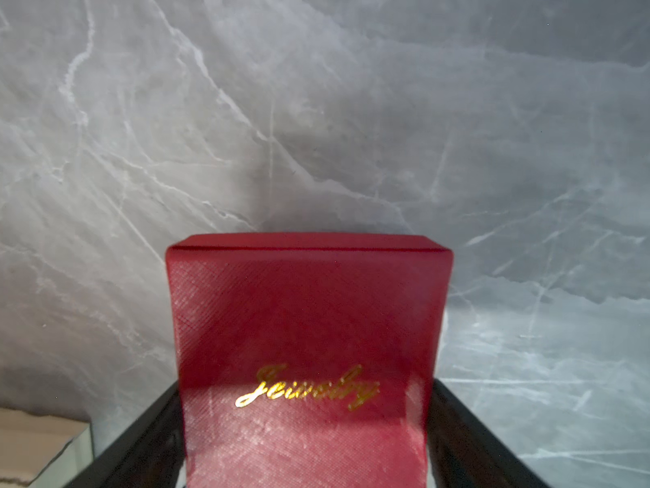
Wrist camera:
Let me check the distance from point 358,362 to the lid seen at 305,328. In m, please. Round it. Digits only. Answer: 0.02
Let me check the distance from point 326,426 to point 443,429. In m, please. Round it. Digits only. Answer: 0.03
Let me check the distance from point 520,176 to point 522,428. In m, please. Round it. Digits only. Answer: 0.11
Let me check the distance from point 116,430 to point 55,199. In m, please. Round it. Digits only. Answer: 0.12
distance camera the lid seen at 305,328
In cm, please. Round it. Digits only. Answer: 8
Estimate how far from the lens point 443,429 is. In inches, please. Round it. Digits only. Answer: 3
